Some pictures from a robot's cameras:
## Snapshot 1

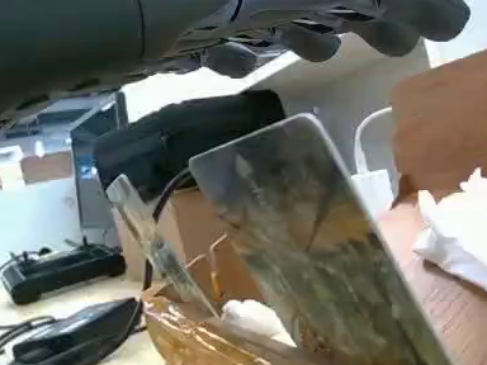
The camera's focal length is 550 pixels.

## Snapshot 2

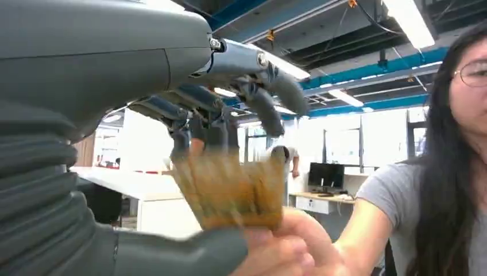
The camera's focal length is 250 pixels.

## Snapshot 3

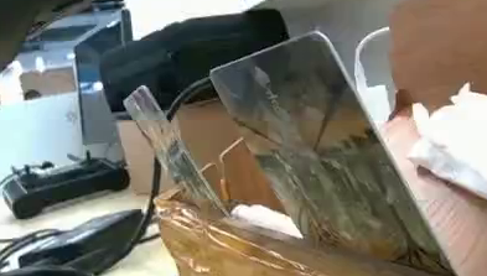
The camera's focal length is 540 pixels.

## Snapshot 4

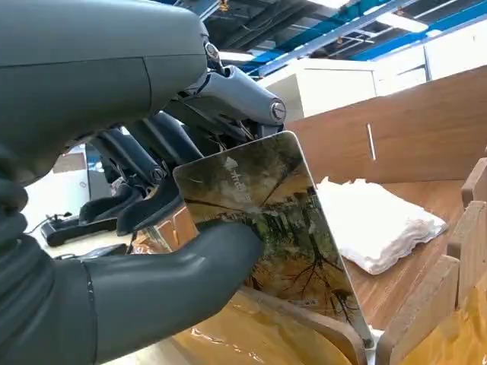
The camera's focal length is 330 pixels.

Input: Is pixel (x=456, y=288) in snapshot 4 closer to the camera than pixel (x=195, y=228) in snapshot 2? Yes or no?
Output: yes
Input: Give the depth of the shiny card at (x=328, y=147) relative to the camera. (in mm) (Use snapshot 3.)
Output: 100
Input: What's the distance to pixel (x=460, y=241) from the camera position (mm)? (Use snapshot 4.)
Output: 81
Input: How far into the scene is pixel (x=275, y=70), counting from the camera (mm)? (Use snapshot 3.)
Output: 101
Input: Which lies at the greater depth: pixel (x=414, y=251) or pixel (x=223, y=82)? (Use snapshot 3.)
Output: pixel (x=223, y=82)
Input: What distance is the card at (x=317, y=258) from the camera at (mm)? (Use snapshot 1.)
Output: 89
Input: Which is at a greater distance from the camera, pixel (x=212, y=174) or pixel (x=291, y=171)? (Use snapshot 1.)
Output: pixel (x=212, y=174)
